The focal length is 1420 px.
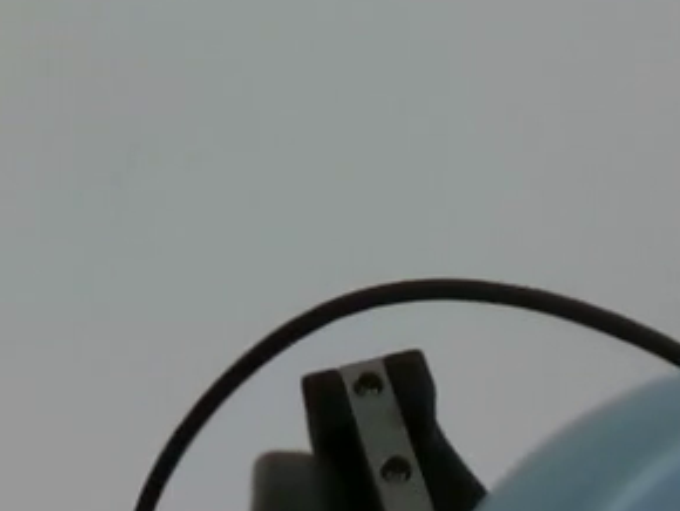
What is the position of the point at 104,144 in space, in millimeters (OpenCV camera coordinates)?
(-95, -45, 570)

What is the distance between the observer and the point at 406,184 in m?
0.57

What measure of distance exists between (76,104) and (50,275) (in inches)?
2.93

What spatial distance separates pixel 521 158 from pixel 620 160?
0.04m

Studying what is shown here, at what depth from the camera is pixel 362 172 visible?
0.57m

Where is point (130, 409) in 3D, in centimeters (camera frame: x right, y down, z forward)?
(-8.9, 6.6, 60.3)

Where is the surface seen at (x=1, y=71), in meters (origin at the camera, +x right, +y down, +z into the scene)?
(-0.136, -0.074, 0.564)

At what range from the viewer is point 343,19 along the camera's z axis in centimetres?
54.9

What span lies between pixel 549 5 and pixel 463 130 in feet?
0.19

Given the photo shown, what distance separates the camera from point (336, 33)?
21.67 inches

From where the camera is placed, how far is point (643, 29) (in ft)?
1.79

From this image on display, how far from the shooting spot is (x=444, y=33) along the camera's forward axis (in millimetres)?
548

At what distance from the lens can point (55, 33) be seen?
21.95 inches

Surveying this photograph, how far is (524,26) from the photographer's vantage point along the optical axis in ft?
1.79

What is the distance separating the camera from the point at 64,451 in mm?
610

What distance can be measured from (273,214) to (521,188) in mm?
98
